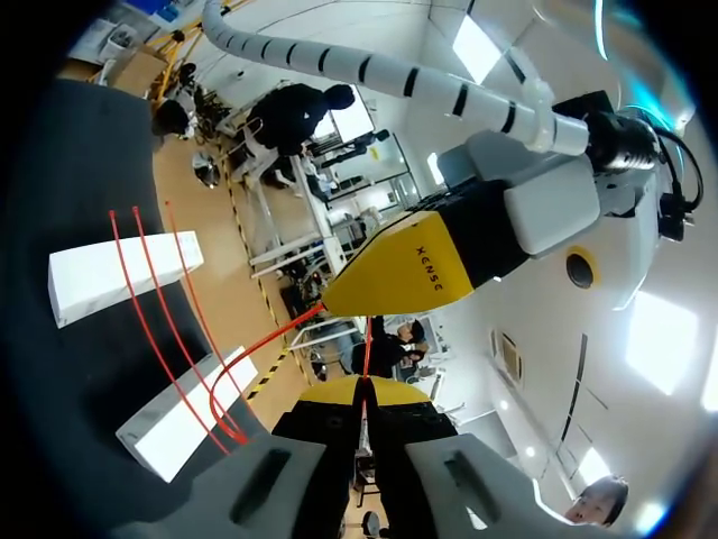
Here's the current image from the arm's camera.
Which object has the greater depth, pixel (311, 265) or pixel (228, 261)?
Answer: From the camera's viewpoint, the farther of pixel (311, 265) and pixel (228, 261) is pixel (311, 265).
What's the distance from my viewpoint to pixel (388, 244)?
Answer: The distance between the lens and pixel (388, 244) is 0.07 m.
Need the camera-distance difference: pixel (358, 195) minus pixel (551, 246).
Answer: In this image, pixel (358, 195) is behind pixel (551, 246) by roughly 5.62 m.
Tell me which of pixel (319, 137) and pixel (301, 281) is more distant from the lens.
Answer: Between pixel (319, 137) and pixel (301, 281), the one lying at greater depth is pixel (301, 281).
